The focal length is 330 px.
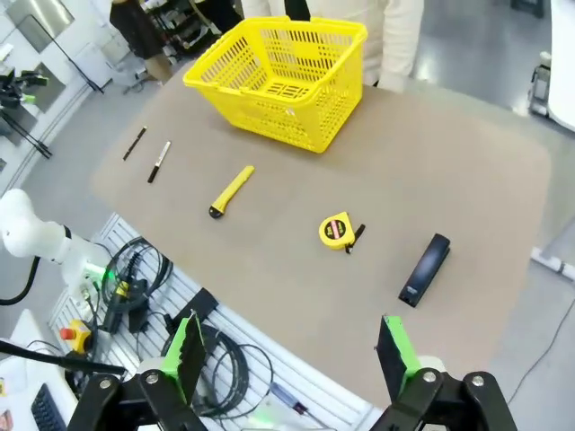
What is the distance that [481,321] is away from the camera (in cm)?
42.1

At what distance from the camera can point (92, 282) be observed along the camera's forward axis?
831 mm

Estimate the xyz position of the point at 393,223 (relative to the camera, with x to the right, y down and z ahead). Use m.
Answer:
(0.198, -0.005, 0.559)

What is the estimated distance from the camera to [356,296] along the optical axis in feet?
1.750

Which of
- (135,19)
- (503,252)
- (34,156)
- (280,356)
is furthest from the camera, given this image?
(34,156)

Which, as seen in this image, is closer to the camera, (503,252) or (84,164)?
(503,252)

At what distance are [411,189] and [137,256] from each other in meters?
0.699

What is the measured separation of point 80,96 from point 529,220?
14.099 ft

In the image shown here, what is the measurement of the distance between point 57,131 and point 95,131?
100.6cm

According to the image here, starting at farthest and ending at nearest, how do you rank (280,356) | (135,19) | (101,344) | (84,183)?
(84,183), (135,19), (101,344), (280,356)

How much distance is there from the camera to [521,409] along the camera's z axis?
92.4 centimetres

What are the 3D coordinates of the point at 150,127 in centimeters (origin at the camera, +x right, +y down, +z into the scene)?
(-46.1, -34.2, 104.8)

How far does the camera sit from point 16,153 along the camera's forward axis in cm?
295.7

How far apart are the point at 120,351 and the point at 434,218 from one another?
2.570ft

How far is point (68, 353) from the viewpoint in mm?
766

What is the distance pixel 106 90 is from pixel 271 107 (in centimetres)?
370.7

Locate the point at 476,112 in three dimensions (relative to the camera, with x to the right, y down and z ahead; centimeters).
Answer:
(107.8, -63.0, 152.7)

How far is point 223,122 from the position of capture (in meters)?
0.896

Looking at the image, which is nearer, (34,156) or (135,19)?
(135,19)

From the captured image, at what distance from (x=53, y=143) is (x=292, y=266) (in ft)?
13.889

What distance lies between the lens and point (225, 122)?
2.935 ft

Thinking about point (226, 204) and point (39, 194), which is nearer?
point (226, 204)

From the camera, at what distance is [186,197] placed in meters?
0.828
